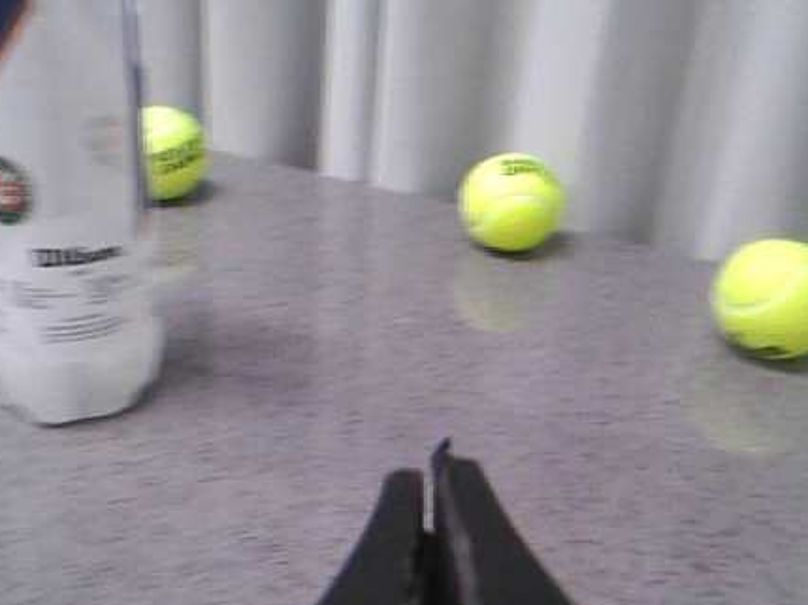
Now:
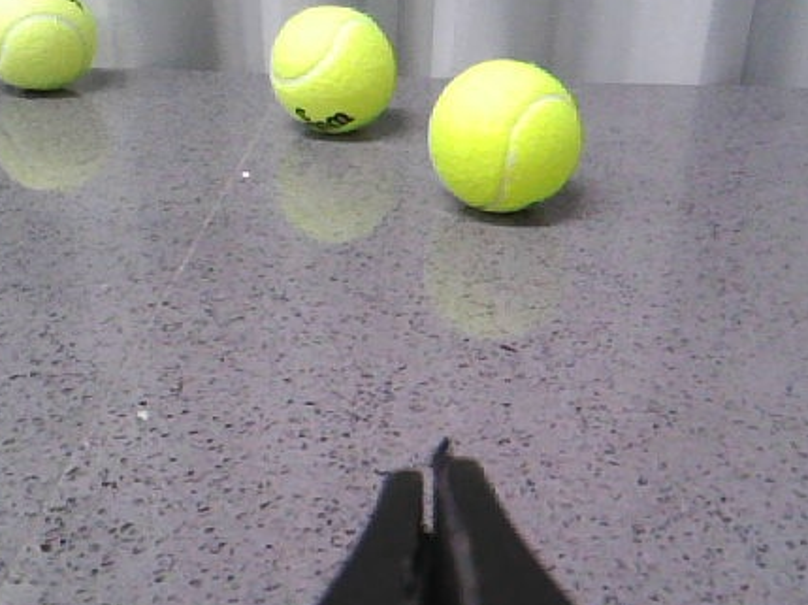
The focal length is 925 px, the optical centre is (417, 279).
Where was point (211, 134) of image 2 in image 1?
[648, 335]
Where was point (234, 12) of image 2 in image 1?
[682, 194]
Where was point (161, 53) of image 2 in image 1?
[606, 221]
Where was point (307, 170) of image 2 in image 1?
[738, 404]
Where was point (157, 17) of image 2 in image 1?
[611, 191]
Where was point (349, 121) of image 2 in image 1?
[786, 354]
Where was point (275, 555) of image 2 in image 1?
out of view
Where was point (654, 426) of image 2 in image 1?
out of view
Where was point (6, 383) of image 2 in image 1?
hidden
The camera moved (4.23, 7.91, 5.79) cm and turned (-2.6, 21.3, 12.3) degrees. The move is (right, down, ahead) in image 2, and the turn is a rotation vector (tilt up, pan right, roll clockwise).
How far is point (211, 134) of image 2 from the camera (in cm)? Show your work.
In image 1: (648, 335)
Lens distortion: small
Corrected for the turn = (648, 335) rotated by (2.6, -21.3, -12.3) degrees = (303, 279)
Shift in y = 279 - 134 = 145 px
Pixels from centre = 279 - 279 = 0 px
Depth = (focal length * move down - pixels from centre * move ahead) / shift = (925 * 7.91 - 0 * 5.79) / 145 = (7316.75 - 0) / 145 = 7316.75 / 145 = 50.5 cm
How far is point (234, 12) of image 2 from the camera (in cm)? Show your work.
In image 1: (682, 194)
Lens distortion: small
Corrected for the turn = (682, 194) rotated by (2.6, -21.3, -12.3) degrees = (306, 138)
Shift in y = 138 - 12 = 126 px
Pixels from centre = 138 - 279 = -141 px
Depth = (focal length * move down - pixels from centre * move ahead) / shift = (925 * 7.91 - (-141) * 5.79) / 126 = (7316.75 - (-816.39)) / 126 = 8133.14 / 126 = 64.5 cm
